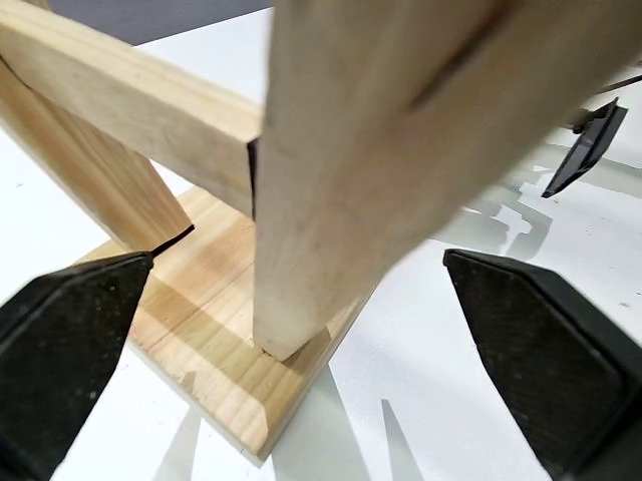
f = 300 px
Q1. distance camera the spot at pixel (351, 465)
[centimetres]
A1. 15.6cm.

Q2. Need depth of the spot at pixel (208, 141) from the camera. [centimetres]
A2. 7.0cm.

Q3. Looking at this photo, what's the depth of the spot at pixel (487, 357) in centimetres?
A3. 8.3cm.

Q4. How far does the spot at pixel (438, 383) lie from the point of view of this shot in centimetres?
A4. 18.1cm.

